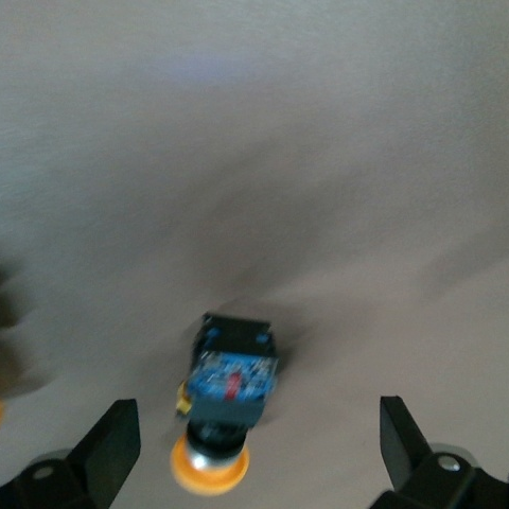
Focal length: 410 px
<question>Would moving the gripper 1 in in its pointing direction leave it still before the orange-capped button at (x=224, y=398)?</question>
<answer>no</answer>
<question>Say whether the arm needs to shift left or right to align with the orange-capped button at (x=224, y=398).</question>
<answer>left</answer>
